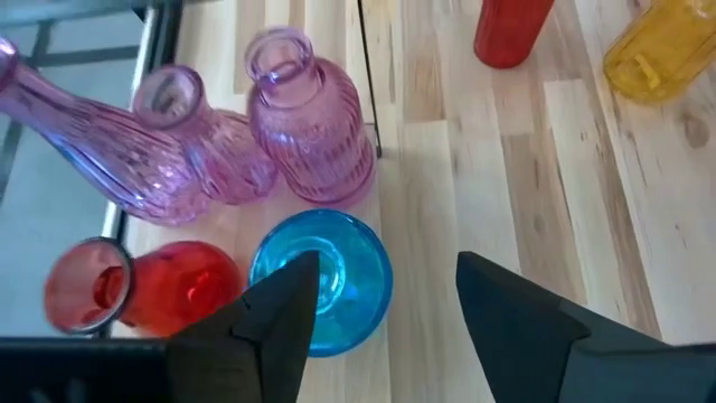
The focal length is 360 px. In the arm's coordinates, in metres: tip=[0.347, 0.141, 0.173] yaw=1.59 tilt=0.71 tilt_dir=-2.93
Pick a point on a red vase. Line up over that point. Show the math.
Red vase: at (512, 18)
Spot straight below the gripper: (413, 308)
Gap right in the image ~ 0.090 m
Gap up in the image ~ 0.209 m
Image right, in the arm's axes = (cos(yaw), sin(yaw)) = (cos(1.59), sin(1.59)) = (-0.019, 1.000)
Image up, in the arm's axes = (-sin(yaw), cos(yaw)) = (-1.000, -0.019)
Move = gap right * image right + gap up * image up = 0.090 * (-0.019, 1.000) + 0.209 * (-1.000, -0.019) = (-0.211, 0.086) m
New position = tip + move = (0.347, 0.141) + (-0.211, 0.086) = (0.136, 0.227) m
Distance to move = sqrt((-0.211)**2 + 0.086**2) = 0.228 m
Lined up before the move (within 0.02 m)? 0.228 >= 0.02, so no
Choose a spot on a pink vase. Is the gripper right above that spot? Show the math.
Pink vase: at (304, 105)
Spot straight below the gripper: (413, 308)
Gap right in the image ~ -0.040 m
Gap up in the image ~ 0.081 m
Image right, in the arm's axes = (cos(yaw), sin(yaw)) = (cos(1.59), sin(1.59)) = (-0.019, 1.000)
Image up, in the arm's axes = (-sin(yaw), cos(yaw)) = (-1.000, -0.019)
Move = gap right * image right + gap up * image up = -0.040 * (-0.019, 1.000) + 0.081 * (-1.000, -0.019) = (-0.080, -0.042) m
New position = tip + move = (0.347, 0.141) + (-0.080, -0.042) = (0.267, 0.099) m
Distance to move = sqrt((-0.080)**2 + (-0.042)**2) = 0.090 m
Lined up (within 0.02 m)? 0.090 >= 0.02, so no
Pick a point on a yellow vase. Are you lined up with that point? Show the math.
Yellow vase: at (662, 52)
Spot straight below the gripper: (413, 308)
Gap right in the image ~ 0.192 m
Gap up in the image ~ 0.173 m
Image right, in the arm's axes = (cos(yaw), sin(yaw)) = (cos(1.59), sin(1.59)) = (-0.019, 1.000)
Image up, in the arm's axes = (-sin(yaw), cos(yaw)) = (-1.000, -0.019)
Move = gap right * image right + gap up * image up = 0.192 * (-0.019, 1.000) + 0.173 * (-1.000, -0.019) = (-0.177, 0.189) m
New position = tip + move = (0.347, 0.141) + (-0.177, 0.189) = (0.170, 0.330) m
Distance to move = sqrt((-0.177)**2 + 0.189**2) = 0.259 m
Lined up (within 0.02 m)? 0.259 >= 0.02, so no
